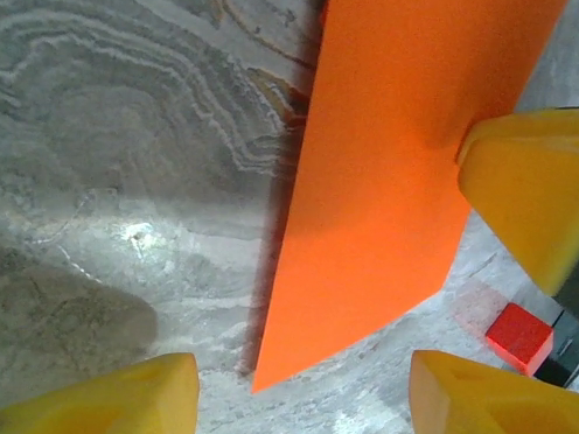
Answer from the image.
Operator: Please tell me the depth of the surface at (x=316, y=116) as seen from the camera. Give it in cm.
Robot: About 9.2cm.
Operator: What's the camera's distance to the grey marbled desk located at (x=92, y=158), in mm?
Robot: 67mm or so.
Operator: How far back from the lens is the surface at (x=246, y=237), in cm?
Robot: Maybe 9.8cm.
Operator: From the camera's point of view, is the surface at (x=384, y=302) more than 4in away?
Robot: yep
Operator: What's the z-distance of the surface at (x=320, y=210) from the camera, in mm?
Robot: The surface at (x=320, y=210) sits about 109mm away.
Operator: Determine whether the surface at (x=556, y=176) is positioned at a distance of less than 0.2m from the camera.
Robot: yep
